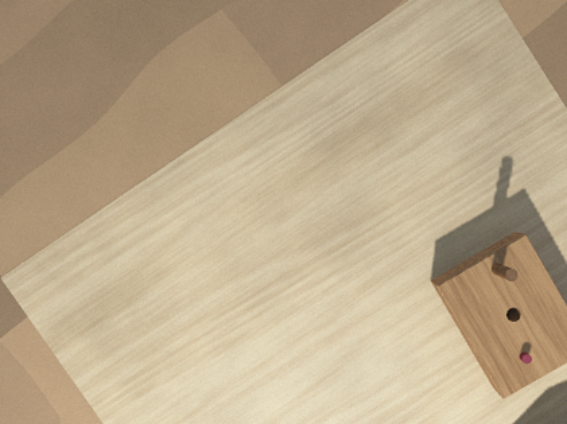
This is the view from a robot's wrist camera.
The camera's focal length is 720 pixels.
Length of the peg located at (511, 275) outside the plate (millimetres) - 29 millimetres
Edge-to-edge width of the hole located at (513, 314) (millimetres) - 8 millimetres
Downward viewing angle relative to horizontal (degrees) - 86°
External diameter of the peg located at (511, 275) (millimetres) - 6 millimetres
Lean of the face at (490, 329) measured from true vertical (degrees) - 90°
